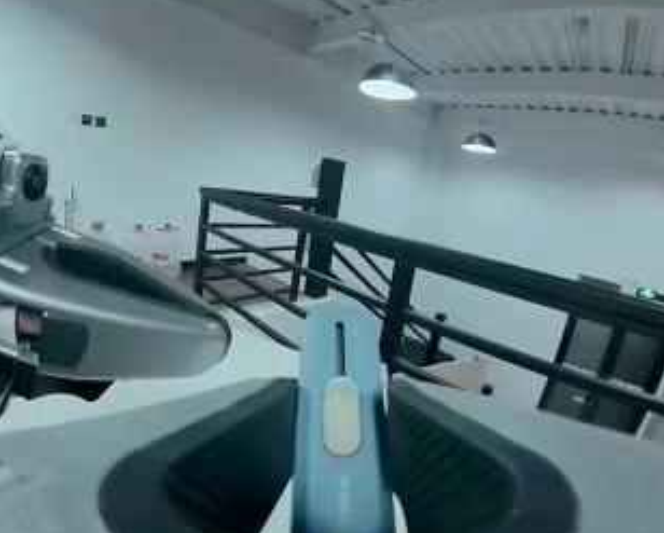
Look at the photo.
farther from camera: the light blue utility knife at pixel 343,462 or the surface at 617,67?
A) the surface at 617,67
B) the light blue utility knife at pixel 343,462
A
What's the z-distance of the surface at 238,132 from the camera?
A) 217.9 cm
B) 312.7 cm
B
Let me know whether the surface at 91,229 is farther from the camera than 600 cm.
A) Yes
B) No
B
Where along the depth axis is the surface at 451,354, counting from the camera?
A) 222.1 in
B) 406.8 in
A
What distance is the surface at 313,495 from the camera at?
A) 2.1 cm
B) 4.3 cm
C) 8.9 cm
C
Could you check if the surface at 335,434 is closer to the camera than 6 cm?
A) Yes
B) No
B
